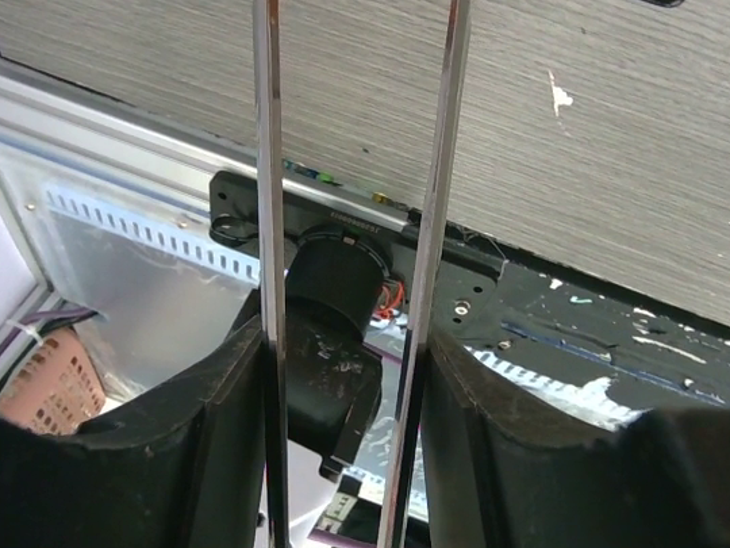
Q1. How long would a straight line from the surface at (729, 482) to the surface at (357, 315) be (centimeters)?
A1. About 29.0 centimetres.

Q2. What's farther from the viewpoint: the surface at (357, 315) or the surface at (146, 260)?
A2. The surface at (146, 260).

Q3. what's the real distance the surface at (146, 260) to the surface at (630, 77)
In centimeters, please.
A3. About 38.7 centimetres.

Q4. From the camera's point of view, is the surface at (93, 225) or the surface at (630, 77) farther away?
A4. The surface at (93, 225).

Q5. Of the two, the surface at (702, 483) and the surface at (484, 196), which one is farther back?
A5. The surface at (484, 196).

Q6. how far is it the surface at (702, 483) to the surface at (484, 196)
In centimeters, please.
A6. About 27.9 centimetres.

